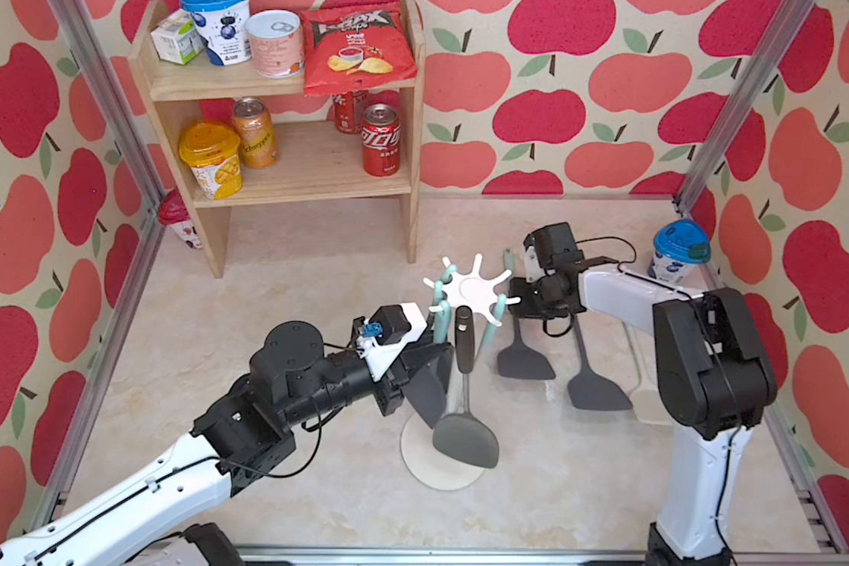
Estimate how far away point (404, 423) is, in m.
0.90
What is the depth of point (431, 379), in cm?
75.9
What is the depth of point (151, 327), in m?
1.03
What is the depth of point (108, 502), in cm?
47.1
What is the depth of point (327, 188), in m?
0.96
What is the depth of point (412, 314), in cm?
56.5
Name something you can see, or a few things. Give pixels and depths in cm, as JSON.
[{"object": "grey spatula mint handle", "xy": [588, 391], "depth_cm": 92.5}, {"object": "red white cup behind shelf", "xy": [173, 212], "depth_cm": 107.0}, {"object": "yellow mango cup", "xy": [217, 170], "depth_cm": 88.4}]
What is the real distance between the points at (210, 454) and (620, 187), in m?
1.06
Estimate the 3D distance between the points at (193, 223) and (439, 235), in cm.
48.8
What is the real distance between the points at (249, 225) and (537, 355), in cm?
64.7
